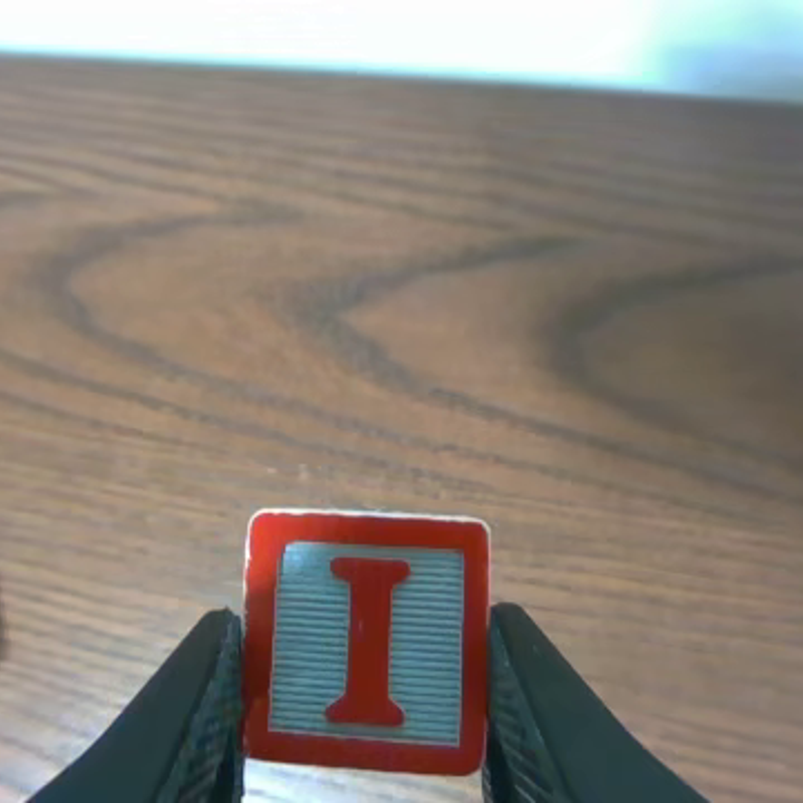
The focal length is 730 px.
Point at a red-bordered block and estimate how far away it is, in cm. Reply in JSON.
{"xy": [364, 581], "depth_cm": 8.4}
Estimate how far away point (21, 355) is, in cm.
29.0
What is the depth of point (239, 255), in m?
0.290
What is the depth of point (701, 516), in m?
0.249
